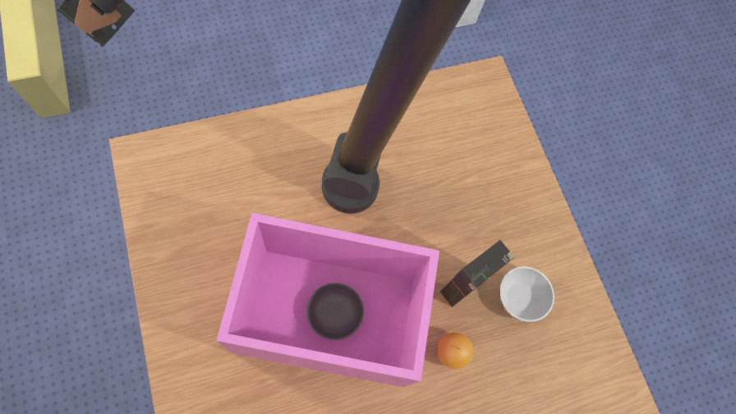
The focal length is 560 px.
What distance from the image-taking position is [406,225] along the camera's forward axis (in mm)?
1078

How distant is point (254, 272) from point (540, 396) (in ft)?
1.78

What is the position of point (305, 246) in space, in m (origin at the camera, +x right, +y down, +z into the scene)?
(-0.105, 0.066, 0.953)

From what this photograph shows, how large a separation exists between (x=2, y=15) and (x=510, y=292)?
1.76 m

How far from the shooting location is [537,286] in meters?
1.05

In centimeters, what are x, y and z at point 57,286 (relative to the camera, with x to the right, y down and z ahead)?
(-94.7, 24.2, 172.2)

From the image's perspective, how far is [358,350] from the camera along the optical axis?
986 mm

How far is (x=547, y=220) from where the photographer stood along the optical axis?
1107mm

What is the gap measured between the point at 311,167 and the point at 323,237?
24.9 centimetres

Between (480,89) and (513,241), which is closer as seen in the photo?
(513,241)

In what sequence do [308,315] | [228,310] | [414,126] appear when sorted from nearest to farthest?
[228,310] → [308,315] → [414,126]

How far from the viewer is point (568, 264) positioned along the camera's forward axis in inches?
42.49

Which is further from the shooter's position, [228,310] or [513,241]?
[513,241]

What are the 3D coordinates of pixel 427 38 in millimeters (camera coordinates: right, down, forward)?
(62, -177, 591)

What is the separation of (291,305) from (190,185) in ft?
0.99

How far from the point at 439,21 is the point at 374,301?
57.9 cm

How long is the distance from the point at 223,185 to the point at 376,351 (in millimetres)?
422

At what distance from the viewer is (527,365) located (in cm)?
100.5

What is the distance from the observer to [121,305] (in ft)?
5.64

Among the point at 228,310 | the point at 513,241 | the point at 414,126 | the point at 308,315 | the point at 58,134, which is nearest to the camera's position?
the point at 228,310

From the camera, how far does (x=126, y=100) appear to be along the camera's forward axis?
1962 millimetres

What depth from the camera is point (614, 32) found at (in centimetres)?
225.4
